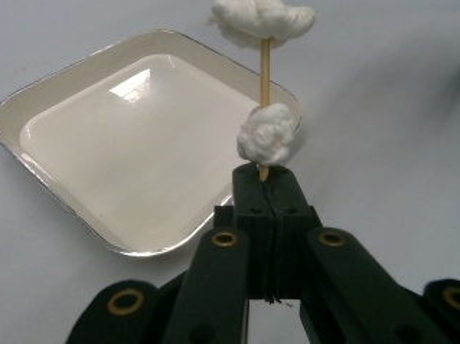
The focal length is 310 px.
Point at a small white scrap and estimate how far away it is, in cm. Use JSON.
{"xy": [260, 16], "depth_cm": 9.3}
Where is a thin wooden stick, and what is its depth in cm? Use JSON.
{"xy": [264, 46], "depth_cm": 10.2}
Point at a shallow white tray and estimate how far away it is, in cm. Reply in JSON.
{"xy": [118, 130], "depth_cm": 20.6}
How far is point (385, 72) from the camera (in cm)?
26.9
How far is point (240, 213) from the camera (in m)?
0.081
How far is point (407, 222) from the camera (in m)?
0.181
